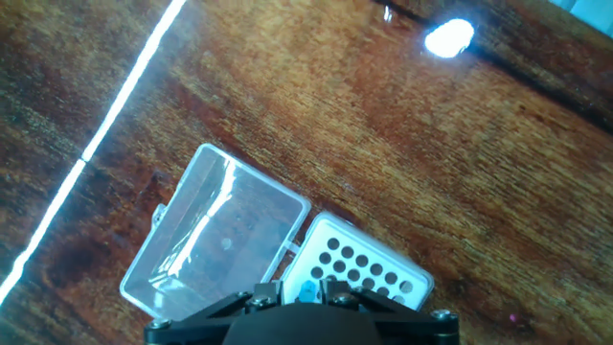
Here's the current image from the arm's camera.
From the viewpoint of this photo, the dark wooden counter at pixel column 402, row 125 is 32.9 centimetres away.
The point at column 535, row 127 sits 32.4 centimetres from the camera.
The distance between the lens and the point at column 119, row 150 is 33.7 centimetres.
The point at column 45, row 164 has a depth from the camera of 34.0 centimetres.
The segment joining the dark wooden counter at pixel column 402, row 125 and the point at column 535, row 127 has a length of 9.8 centimetres.
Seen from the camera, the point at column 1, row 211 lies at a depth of 34.1 centimetres.
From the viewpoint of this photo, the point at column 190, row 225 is 33.5 centimetres away.
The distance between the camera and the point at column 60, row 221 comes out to 34.0 centimetres.
